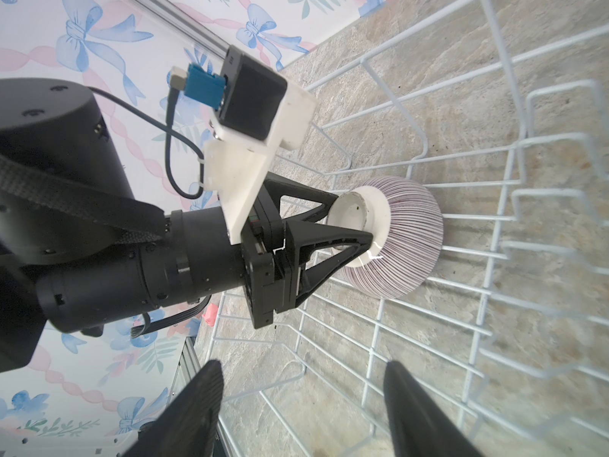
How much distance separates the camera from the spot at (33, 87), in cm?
10.8 cm
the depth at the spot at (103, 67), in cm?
54.2 cm
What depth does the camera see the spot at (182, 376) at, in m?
0.678 m
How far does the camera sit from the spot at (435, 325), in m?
0.226 m
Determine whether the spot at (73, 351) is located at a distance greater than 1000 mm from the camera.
No
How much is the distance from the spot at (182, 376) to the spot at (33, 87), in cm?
74.0 cm
